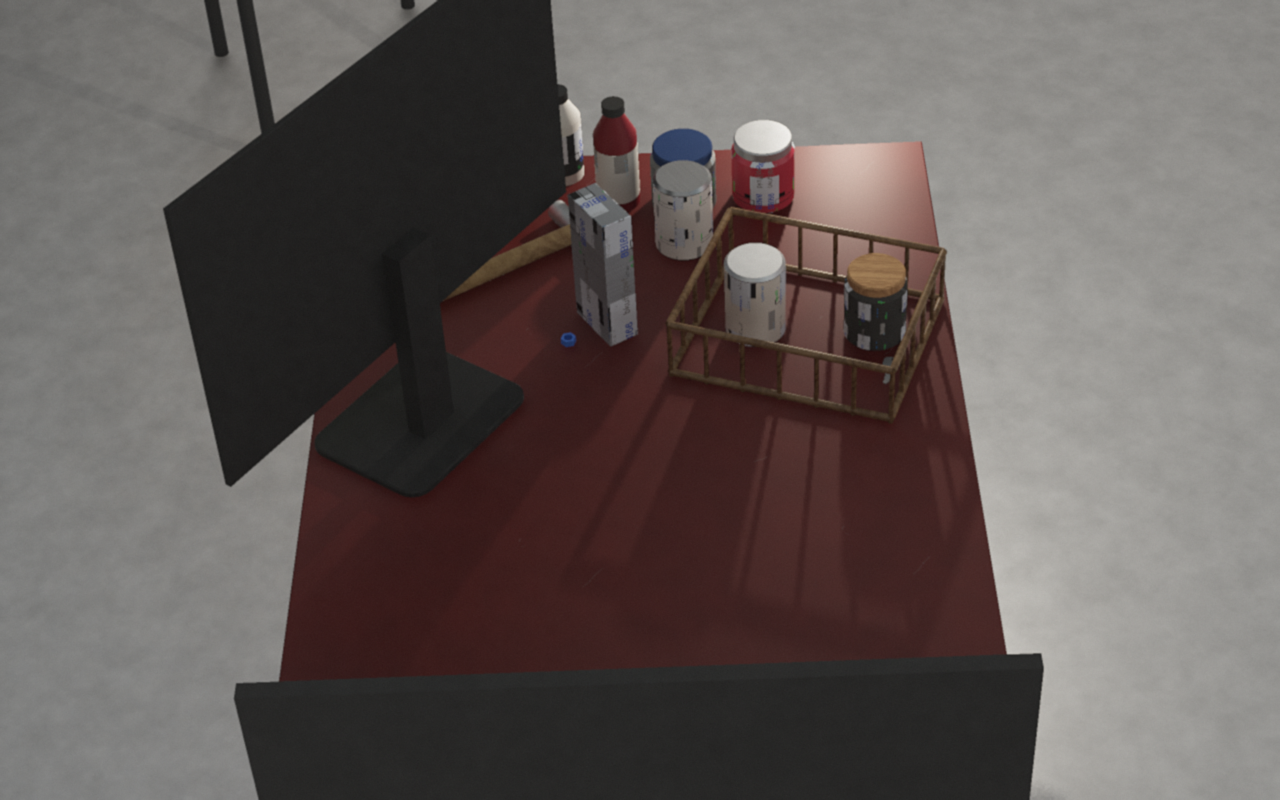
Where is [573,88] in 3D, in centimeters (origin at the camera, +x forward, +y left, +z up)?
(444.9, 12.5, 58.6)

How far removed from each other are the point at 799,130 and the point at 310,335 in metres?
1.92

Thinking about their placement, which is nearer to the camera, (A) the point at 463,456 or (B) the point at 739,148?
(A) the point at 463,456

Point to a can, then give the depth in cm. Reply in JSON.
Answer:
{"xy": [755, 292], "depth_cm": 283.2}

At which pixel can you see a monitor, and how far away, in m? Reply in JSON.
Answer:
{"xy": [373, 244], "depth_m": 2.598}

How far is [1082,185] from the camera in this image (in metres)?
4.16

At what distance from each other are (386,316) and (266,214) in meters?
0.29

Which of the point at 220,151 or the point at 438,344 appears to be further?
the point at 220,151

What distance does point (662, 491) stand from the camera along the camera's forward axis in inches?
107.05

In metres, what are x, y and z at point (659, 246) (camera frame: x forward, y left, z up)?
(3.029, -0.025, 0.196)

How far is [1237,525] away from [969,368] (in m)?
0.52

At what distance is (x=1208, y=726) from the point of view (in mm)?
3262

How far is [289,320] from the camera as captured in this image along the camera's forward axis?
252.0cm

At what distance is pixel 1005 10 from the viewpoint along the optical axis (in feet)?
15.02

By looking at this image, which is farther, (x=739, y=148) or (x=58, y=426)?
(x=58, y=426)

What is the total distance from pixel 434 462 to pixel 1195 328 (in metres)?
1.61

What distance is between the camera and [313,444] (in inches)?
110.34

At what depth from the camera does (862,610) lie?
8.434ft

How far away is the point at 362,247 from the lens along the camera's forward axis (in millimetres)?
2582
